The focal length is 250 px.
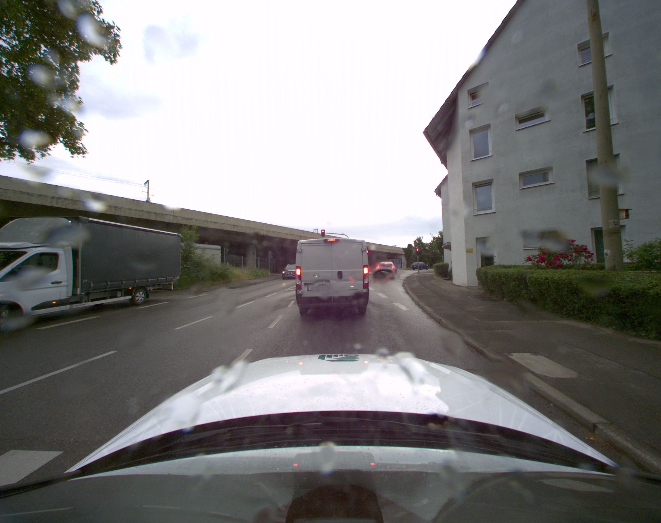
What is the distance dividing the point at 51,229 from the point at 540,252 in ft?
49.4

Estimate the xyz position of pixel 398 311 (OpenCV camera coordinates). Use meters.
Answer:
(2.00, 1.60, 7.84)

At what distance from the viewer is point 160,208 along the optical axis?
25.6 meters

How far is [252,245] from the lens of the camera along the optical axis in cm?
3774

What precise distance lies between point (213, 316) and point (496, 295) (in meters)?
9.85

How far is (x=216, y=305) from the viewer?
9503 millimetres

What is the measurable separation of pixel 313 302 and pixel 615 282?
6.14m

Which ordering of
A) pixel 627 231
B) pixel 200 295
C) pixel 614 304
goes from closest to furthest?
pixel 614 304, pixel 627 231, pixel 200 295

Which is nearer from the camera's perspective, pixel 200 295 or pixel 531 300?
pixel 531 300

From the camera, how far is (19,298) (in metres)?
6.57

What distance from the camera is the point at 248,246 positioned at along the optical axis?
37.6m

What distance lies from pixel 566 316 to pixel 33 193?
32.3 metres

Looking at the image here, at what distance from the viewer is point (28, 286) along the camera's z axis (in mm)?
6745

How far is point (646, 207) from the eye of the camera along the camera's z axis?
29.3ft

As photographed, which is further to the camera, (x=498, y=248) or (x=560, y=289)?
(x=498, y=248)

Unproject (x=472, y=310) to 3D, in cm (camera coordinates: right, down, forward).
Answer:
(384, 139, 689)

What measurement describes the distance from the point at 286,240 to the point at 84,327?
3467 centimetres

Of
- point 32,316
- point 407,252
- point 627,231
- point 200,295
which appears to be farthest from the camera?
point 407,252

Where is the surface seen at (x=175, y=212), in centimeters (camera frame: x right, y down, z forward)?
(-1720, -505, 2669)

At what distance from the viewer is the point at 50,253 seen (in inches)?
291

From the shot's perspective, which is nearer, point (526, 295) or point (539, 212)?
point (526, 295)

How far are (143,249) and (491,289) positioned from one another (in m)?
14.3

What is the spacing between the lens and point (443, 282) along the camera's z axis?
596 inches
